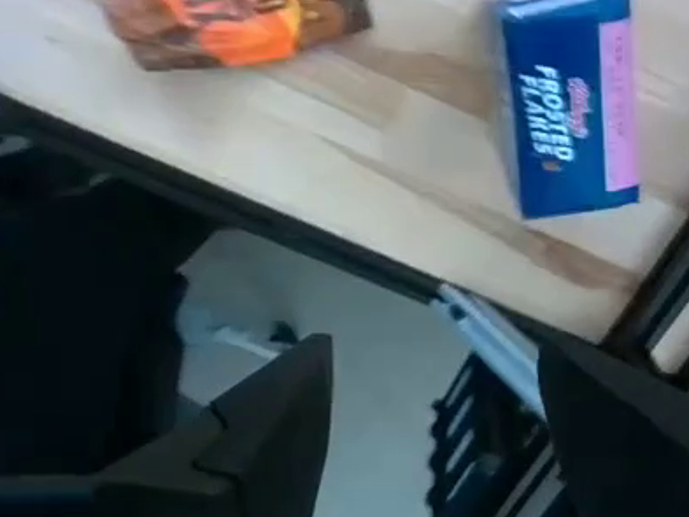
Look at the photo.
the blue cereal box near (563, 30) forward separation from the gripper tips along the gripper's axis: 18 cm
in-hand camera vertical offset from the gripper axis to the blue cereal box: up 7 cm
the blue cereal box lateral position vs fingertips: right 7 cm
